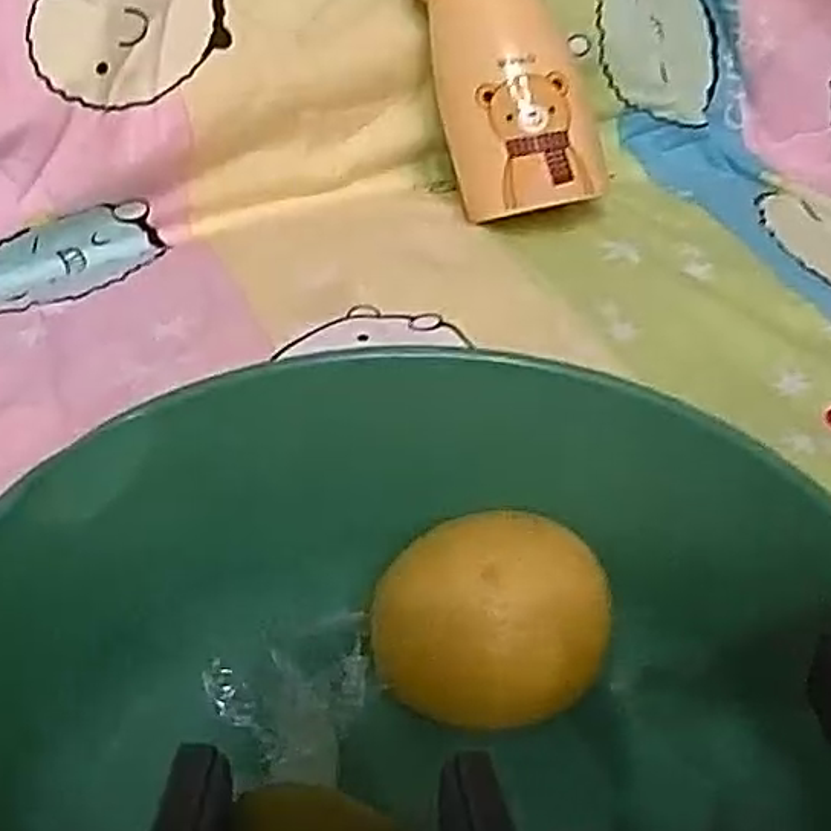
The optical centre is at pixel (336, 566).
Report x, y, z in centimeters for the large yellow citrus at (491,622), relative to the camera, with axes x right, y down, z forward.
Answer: [3.2, 1.7, 20.4]
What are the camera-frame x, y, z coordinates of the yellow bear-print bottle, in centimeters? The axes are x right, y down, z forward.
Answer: [6.9, -19.5, 36.7]
